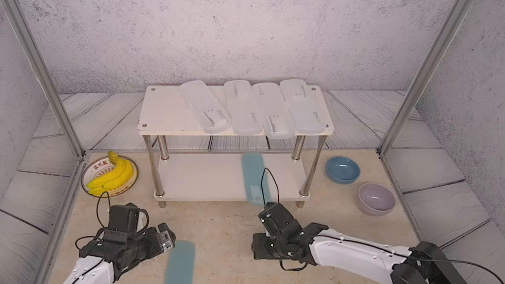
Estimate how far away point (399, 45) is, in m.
0.958
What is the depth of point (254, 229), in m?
1.020
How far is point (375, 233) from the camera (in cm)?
100.2
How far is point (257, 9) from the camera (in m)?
0.885
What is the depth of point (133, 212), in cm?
69.0
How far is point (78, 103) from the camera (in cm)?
111.2
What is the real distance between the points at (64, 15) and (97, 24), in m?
0.087
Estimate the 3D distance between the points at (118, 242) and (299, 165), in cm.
69.2
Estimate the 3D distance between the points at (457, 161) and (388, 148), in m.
0.331
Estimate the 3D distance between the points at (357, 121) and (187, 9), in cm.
71.5
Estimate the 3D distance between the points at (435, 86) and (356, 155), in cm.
34.1
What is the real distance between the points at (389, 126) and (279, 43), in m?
0.546
